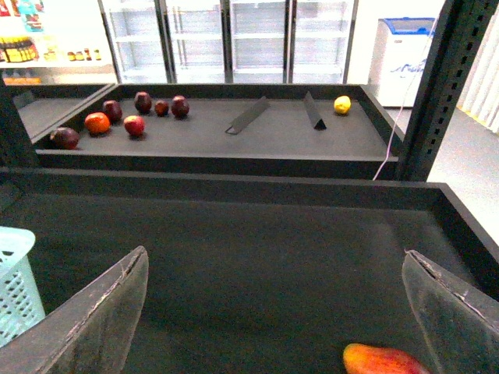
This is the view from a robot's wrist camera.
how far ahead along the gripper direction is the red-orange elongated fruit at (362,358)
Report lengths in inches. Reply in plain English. The red-orange elongated fruit at (362,358) lies ahead of the gripper tips, along the gripper axis, by 7.6 inches.
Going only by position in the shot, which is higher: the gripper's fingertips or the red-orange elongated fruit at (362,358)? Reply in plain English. In the shot, the gripper's fingertips appear higher than the red-orange elongated fruit at (362,358).
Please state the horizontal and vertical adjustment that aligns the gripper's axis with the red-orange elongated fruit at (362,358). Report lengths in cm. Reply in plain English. The sideways and vertical offset from the gripper's axis to the red-orange elongated fruit at (362,358) is 15.8 centimetres right and 37.1 centimetres down.
